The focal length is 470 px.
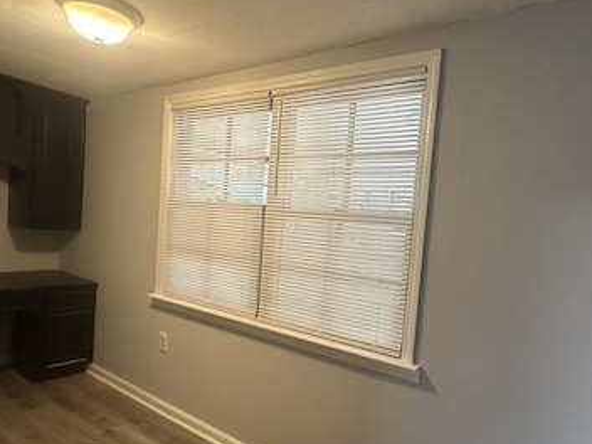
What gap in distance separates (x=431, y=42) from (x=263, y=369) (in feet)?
5.91

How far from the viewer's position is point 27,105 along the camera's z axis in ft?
11.4

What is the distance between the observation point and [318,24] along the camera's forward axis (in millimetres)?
2072

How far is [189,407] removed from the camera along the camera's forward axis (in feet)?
9.52

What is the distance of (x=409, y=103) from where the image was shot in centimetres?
205

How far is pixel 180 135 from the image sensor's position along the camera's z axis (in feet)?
10.2

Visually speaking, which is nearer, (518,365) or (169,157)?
(518,365)

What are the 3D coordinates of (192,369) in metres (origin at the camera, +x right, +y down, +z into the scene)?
(-0.64, 0.93, 2.90)

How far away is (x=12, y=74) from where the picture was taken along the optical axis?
3344 mm

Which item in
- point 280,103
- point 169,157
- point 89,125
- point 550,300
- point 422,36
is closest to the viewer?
point 550,300

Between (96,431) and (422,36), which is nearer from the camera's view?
(422,36)

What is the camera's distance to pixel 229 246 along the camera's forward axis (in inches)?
109

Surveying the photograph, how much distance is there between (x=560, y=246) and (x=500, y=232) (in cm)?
22

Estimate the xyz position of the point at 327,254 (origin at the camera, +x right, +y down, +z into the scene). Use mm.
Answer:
(160, 169, 2293)

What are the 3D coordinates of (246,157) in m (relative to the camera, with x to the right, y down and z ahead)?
(-0.27, -0.36, 2.70)

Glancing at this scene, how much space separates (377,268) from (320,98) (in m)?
0.90

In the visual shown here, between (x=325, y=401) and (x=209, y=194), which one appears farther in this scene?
(x=209, y=194)

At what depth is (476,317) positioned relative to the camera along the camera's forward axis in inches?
70.7

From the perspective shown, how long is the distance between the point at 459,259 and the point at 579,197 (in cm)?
48

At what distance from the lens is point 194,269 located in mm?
2951

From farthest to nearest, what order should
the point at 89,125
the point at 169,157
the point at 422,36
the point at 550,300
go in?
1. the point at 89,125
2. the point at 169,157
3. the point at 422,36
4. the point at 550,300

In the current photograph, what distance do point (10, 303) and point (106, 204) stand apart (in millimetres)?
930

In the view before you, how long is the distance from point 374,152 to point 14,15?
178cm
